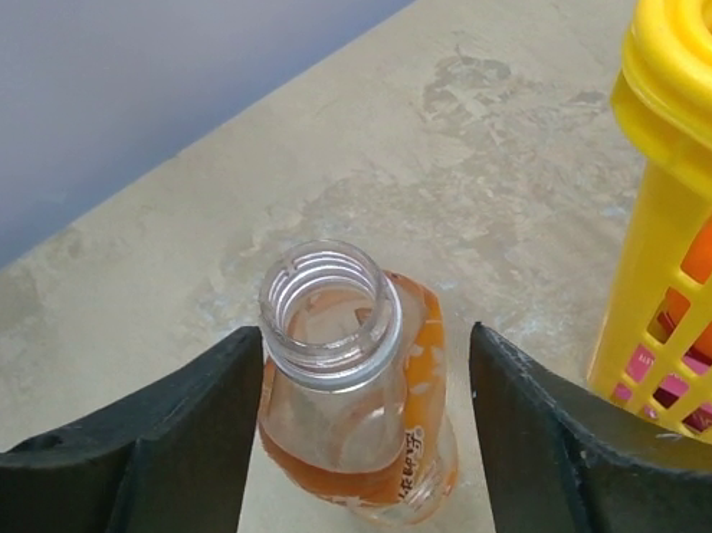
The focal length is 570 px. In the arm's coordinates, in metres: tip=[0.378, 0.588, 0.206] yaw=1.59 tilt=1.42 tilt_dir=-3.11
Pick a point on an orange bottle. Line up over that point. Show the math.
Orange bottle: at (354, 427)
Where the gripper would land: (362, 338)
Gap right in the picture ≈ -0.002 m
Gap up in the picture ≈ -0.022 m
Picture right, in the arm's axes = (cos(yaw), sin(yaw)) = (cos(1.59), sin(1.59)) = (-0.019, 1.000)
Picture up, in the arm's axes = (-sin(yaw), cos(yaw)) = (-1.000, -0.019)
Move = gap right · picture right + gap up · picture up = -0.002 · (-0.019, 1.000) + (-0.022) · (-1.000, -0.019) = (0.022, -0.002) m
New position = tip + move = (0.378, 0.588) + (0.022, -0.002) = (0.400, 0.586) m
Distance to move = √(0.022² + (-0.002)²) = 0.022 m
Lined up to begin with (within 0.02 m)? 0.022 ≥ 0.02, so no
